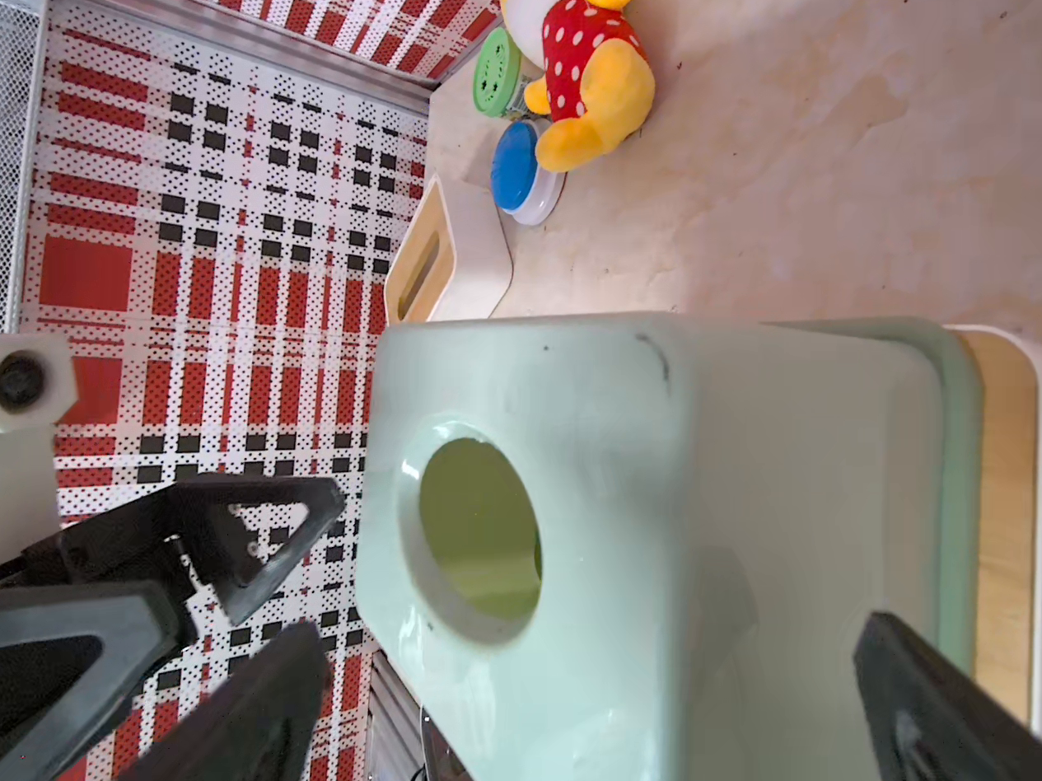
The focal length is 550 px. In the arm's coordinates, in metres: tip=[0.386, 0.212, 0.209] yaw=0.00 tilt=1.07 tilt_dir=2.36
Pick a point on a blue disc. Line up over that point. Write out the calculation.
Blue disc: pixel (516, 166)
Where the gripper would land: (606, 655)
Gap right in the image ≈ -0.301 m
Gap up in the image ≈ 0.270 m
Image right, in the arm's axes = (cos(yaw), sin(yaw)) = (cos(0.00), sin(0.00)) = (1.000, 0.000)
Image up, in the arm's axes = (-sin(yaw), cos(yaw)) = (0.000, 1.000)
Move = gap right × image right + gap up × image up = -0.301 × (1.000, 0.000) + 0.270 × (0.000, 1.000) = (-0.301, 0.270) m
Target = tip + move = (0.386, 0.212) + (-0.301, 0.270) = (0.085, 0.482) m
Length of the move = √((-0.301)² + 0.270²) = 0.404 m
Lined up before the move (within 0.02 m)? 0.404 ≥ 0.02, so no
